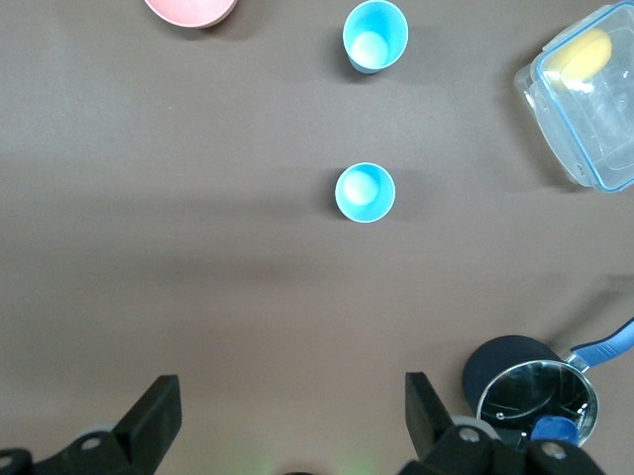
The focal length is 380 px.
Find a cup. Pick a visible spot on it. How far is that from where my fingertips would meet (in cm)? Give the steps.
Where the fingertips would meet: at (294, 378), depth ≈ 16.4 cm
Cup: at (374, 27), depth ≈ 50.3 cm
Ahead = object depth - fingertip depth = 50.3 - 16.4 = 33.9 cm
Right of the fingertips ≈ 8.4 cm
Down from the fingertips ≈ -34.0 cm
Distance = sqrt(ahead^2 + right^2 + down^2) = sqrt(33.9^2 + 8.4^2 + (-34.0)^2) = 48.7 cm
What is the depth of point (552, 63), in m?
0.462
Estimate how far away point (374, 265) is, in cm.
59.4
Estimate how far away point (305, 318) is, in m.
0.617
